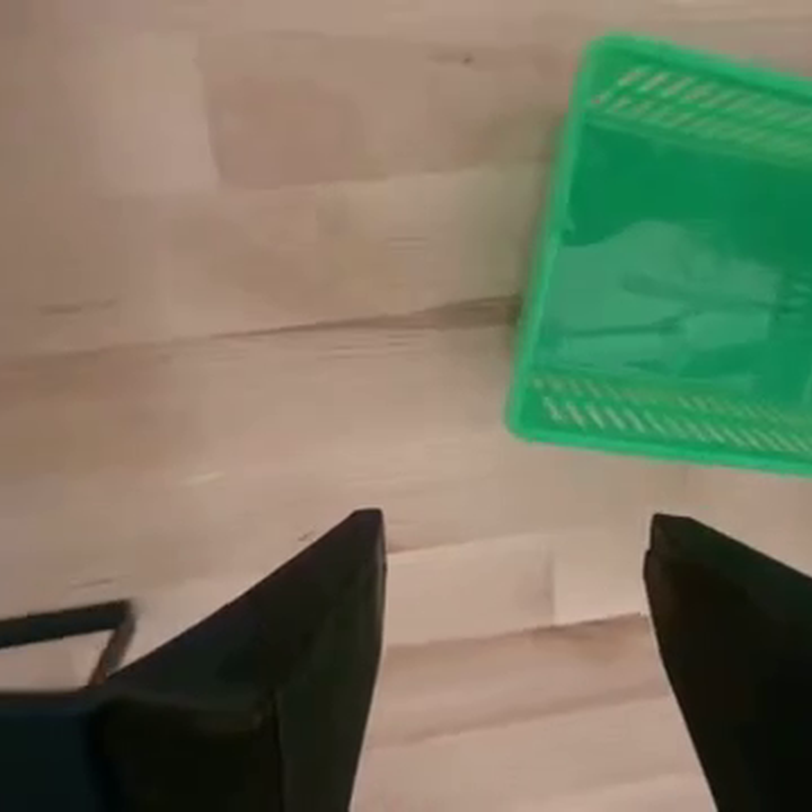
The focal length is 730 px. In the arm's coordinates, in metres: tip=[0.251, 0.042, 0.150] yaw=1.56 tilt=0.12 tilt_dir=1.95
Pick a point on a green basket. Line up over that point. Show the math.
Green basket: at (788, 217)
Spot straight below the gripper: (431, 320)
Offset right in the picture ≈ 0.135 m
Offset up in the picture ≈ 0.036 m
Picture right, in the arm's axes = (cos(yaw), sin(yaw)) = (cos(1.56), sin(1.56)) = (0.011, 1.000)
Picture up, in the arm's axes = (-sin(yaw), cos(yaw)) = (-1.000, 0.011)
Move = offset right × picture right + offset up × picture up = 0.135 × (0.011, 1.000) + 0.036 × (-1.000, 0.011) = (-0.035, 0.135) m
Target = tip + move = (0.251, 0.042) + (-0.035, 0.135) = (0.216, 0.177) m
Distance to move = √((-0.035)² + 0.135²) = 0.139 m
Lined up already (within 0.02 m)? 0.139 ≥ 0.02, so no
